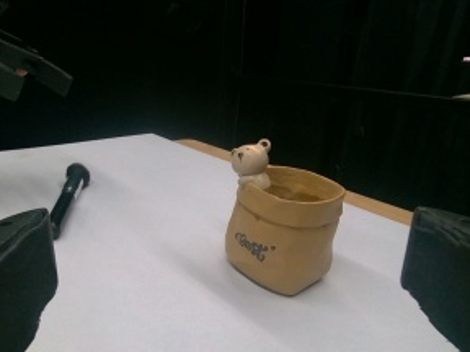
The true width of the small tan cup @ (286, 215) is 7.6 centimetres.
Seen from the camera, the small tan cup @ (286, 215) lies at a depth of 23.9 centimetres.
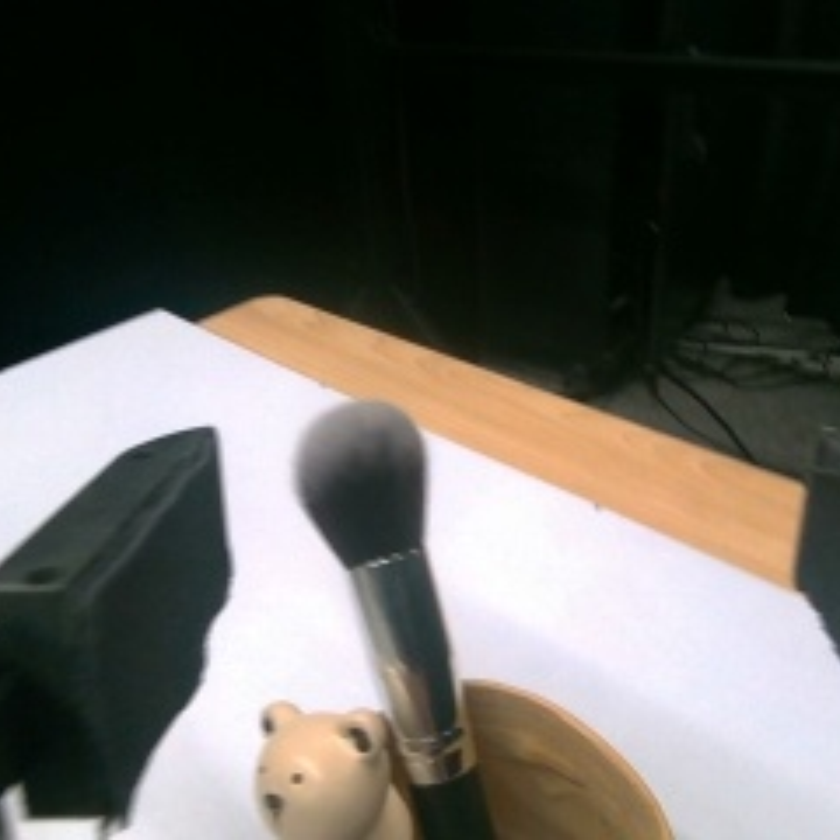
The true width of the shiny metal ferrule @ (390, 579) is 1.6 centimetres.
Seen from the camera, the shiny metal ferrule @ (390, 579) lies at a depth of 16.7 centimetres.
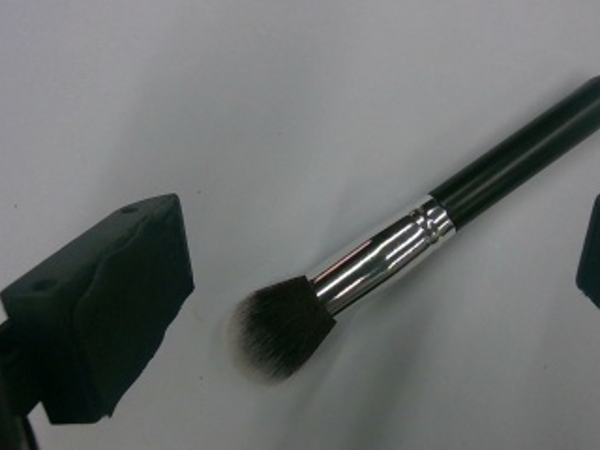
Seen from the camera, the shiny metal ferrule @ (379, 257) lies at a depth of 13.5 centimetres.
